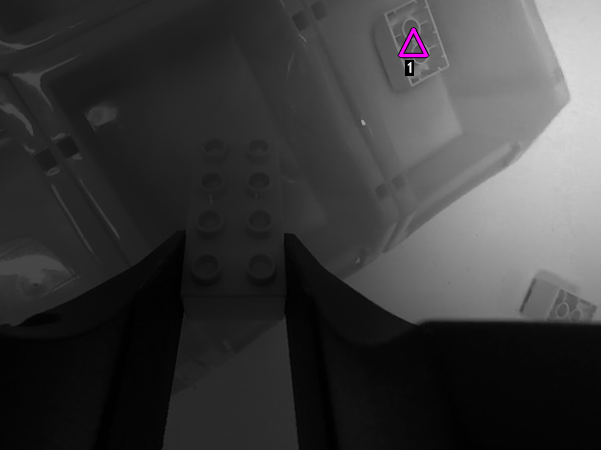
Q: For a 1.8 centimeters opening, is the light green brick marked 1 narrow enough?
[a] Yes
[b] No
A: [b] No
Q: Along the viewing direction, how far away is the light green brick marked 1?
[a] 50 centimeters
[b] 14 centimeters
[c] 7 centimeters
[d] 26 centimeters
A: [d] 26 centimeters
